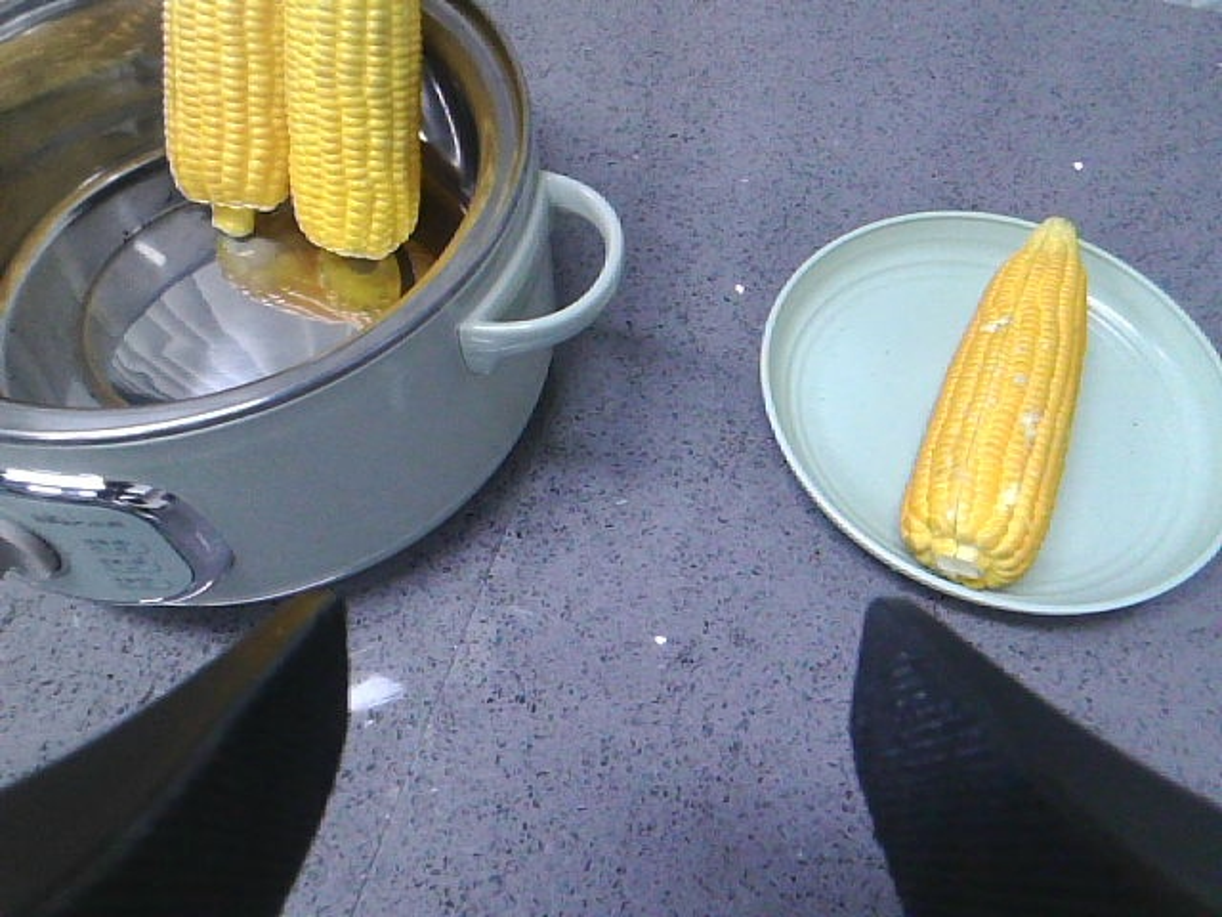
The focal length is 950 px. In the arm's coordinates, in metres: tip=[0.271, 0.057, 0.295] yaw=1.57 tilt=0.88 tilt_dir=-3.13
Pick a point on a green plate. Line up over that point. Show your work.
Green plate: at (867, 323)
Where the gripper would land: (604, 854)
Offset right in the picture ≈ 0.119 m
Offset up in the picture ≈ 0.223 m
Picture right, in the arm's axes = (cos(yaw), sin(yaw)) = (cos(1.57), sin(1.57)) = (0.001, 1.000)
Picture up, in the arm's axes = (-sin(yaw), cos(yaw)) = (-1.000, 0.001)
Move = offset right · picture right + offset up · picture up = 0.119 · (0.001, 1.000) + 0.223 · (-1.000, 0.001) = (-0.223, 0.119) m
Target = tip + move = (0.271, 0.057) + (-0.223, 0.119) = (0.048, 0.176) m
Distance to move = √((-0.223)² + 0.119²) = 0.253 m
Already lined up (within 0.02 m)? 0.253 ≥ 0.02, so no
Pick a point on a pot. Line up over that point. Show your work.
Pot: at (214, 444)
Where the gripper would land: (604, 854)
Offset right in the picture ≈ -0.108 m
Offset up in the picture ≈ 0.091 m
Picture right, in the arm's axes = (cos(yaw), sin(yaw)) = (cos(1.57), sin(1.57)) = (0.001, 1.000)
Picture up, in the arm's axes = (-sin(yaw), cos(yaw)) = (-1.000, 0.001)
Move = offset right · picture right + offset up · picture up = -0.108 · (0.001, 1.000) + 0.091 · (-1.000, 0.001) = (-0.091, -0.108) m
Target = tip + move = (0.271, 0.057) + (-0.091, -0.108) = (0.180, -0.051) m
Distance to move = √((-0.091)² + (-0.108)²) = 0.141 m
Already lined up (within 0.02 m)? 0.141 ≥ 0.02, so no
